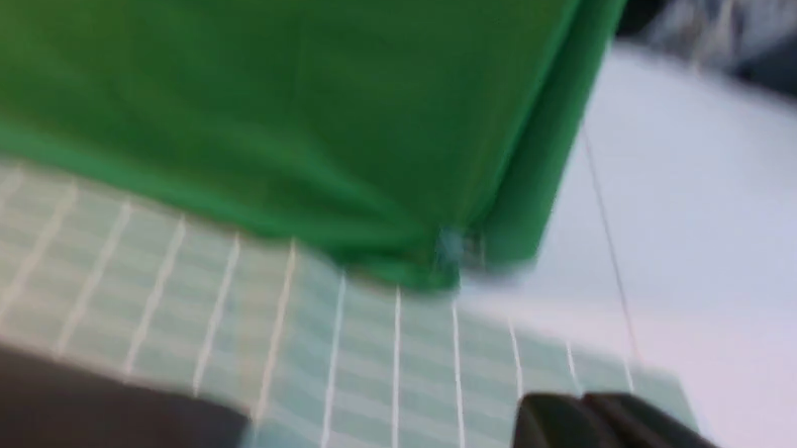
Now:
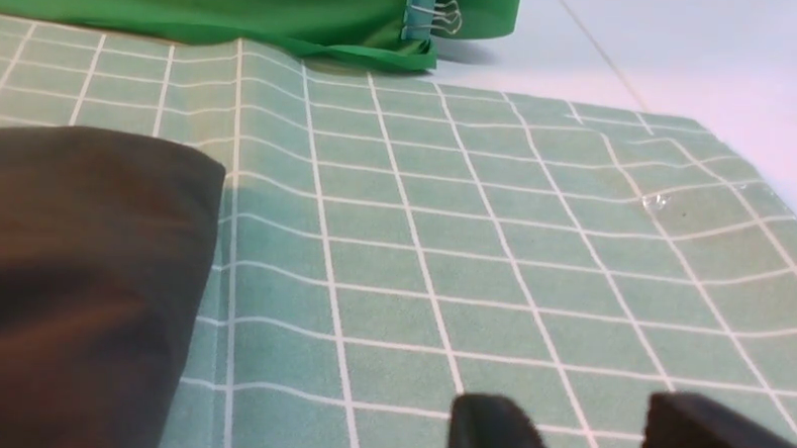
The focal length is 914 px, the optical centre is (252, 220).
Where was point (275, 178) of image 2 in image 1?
[293, 410]
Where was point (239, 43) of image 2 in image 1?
[295, 249]
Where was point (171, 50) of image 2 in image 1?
[235, 250]
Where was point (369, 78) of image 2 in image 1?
[397, 296]
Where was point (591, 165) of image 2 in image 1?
hidden
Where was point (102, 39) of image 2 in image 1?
[181, 232]
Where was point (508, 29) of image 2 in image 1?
[533, 252]
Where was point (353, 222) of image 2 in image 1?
out of view
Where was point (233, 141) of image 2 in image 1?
[266, 366]
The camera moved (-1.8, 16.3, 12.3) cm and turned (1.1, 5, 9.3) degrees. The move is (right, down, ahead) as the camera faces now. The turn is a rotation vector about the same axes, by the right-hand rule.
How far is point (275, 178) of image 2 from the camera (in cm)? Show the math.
Match in image 1: (293, 410)
Lens distortion: small
Corrected for the turn = (293, 410) rotated by (-1.1, -5, -9.3) degrees = (245, 425)
Disparity in y = 425 - 178 = 247 px
Pixels from centre = 425 - 220 = 205 px
Depth = (focal length * move down - pixels from centre * move ahead) / disparity = (914 * 16.3 - 205 * 12.3) / 247 = (14898.2 - 2521.5) / 247 = 12376.7 / 247 = 50.1 cm
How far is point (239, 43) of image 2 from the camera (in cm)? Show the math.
Match in image 1: (295, 249)
Lens distortion: small
Corrected for the turn = (295, 249) rotated by (-1.1, -5, -9.3) degrees = (221, 266)
Disparity in y = 266 - 43 = 223 px
Pixels from centre = 266 - 220 = 46 px
Depth = (focal length * move down - pixels from centre * move ahead) / disparity = (914 * 16.3 - 46 * 12.3) / 223 = (14898.2 - 565.8) / 223 = 14332.4 / 223 = 64.3 cm
